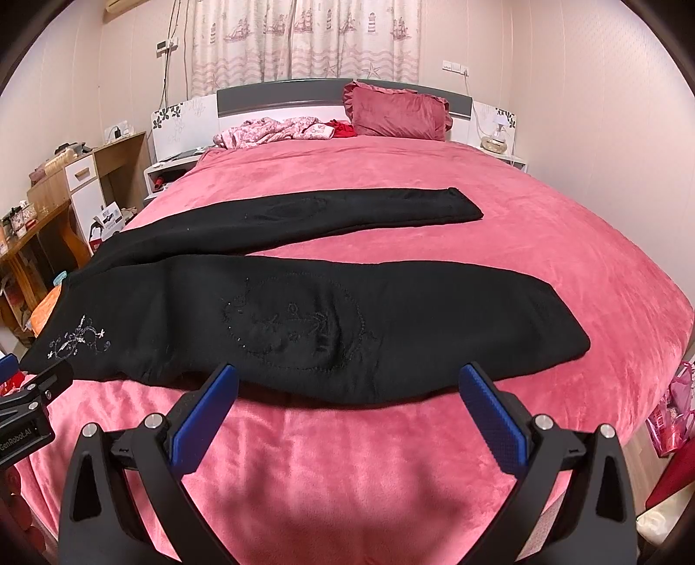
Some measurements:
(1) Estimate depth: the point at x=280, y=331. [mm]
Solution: 238
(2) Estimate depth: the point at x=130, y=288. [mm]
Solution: 274
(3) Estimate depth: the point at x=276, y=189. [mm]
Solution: 563
